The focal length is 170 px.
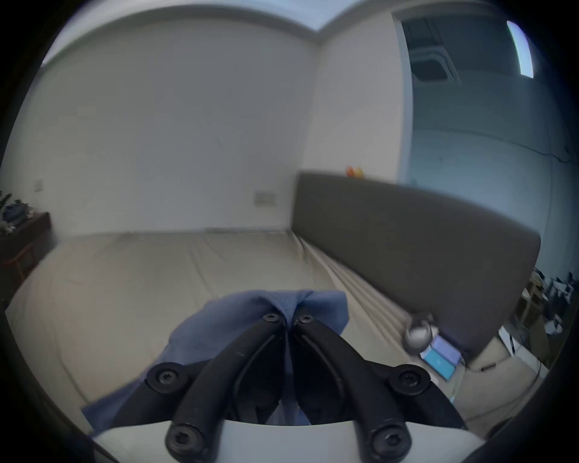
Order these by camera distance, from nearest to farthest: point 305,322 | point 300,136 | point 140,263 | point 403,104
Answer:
point 305,322, point 403,104, point 140,263, point 300,136

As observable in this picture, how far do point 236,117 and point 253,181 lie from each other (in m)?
0.48

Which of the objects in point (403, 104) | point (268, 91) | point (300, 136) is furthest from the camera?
point (300, 136)

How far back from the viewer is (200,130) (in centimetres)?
89.7

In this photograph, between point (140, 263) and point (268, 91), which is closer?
point (140, 263)

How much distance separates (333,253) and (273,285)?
0.42 m

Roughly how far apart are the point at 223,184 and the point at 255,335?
1.18 metres

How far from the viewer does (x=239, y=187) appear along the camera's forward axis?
1165 millimetres

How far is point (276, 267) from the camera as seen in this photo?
82.9cm

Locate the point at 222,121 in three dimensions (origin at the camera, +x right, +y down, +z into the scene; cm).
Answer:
(-44.9, -74.2, 94.0)

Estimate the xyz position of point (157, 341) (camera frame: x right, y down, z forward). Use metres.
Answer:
(-0.368, 0.306, 0.318)

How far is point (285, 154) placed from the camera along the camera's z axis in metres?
1.23

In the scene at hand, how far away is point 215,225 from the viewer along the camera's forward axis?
117.4 cm

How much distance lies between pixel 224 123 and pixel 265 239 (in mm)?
851

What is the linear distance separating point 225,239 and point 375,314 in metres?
0.94

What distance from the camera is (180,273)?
2.104 ft

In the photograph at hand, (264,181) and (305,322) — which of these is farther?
(264,181)

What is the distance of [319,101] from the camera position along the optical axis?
104.9cm

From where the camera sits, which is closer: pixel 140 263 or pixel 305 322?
pixel 305 322

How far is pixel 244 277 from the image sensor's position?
2.311 feet

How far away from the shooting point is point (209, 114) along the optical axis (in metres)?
0.88

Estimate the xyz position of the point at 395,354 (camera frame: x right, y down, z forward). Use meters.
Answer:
(0.326, 0.378, 0.373)

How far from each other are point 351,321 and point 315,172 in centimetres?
88.0
